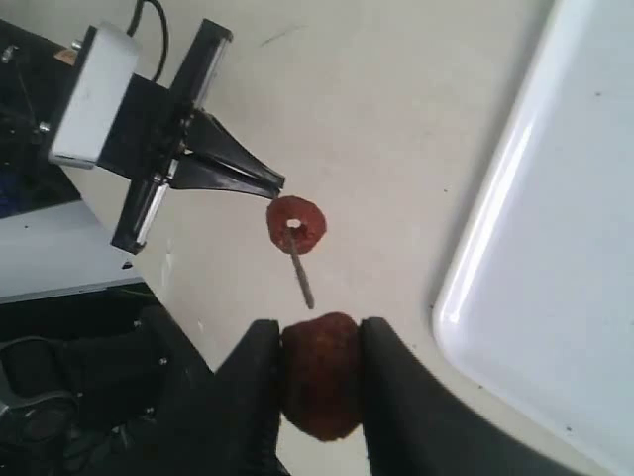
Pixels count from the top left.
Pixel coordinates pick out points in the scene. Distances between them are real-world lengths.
Measured point to point, the spot at pixel (222, 43) and the spot at pixel (198, 372) are 359mm apart.
Between the spot at pixel (93, 43) and the spot at pixel (582, 274), the one closer to the camera is the spot at pixel (93, 43).
In camera coordinates, the spot at pixel (480, 268) has a depth of 318mm.
Of the spot at pixel (502, 307) and the spot at pixel (198, 372), the one in front from the camera's view is the spot at pixel (502, 307).
In terms of distance to the camera, between the spot at pixel (222, 43) and the spot at pixel (343, 37) the larger belongs to the spot at pixel (343, 37).
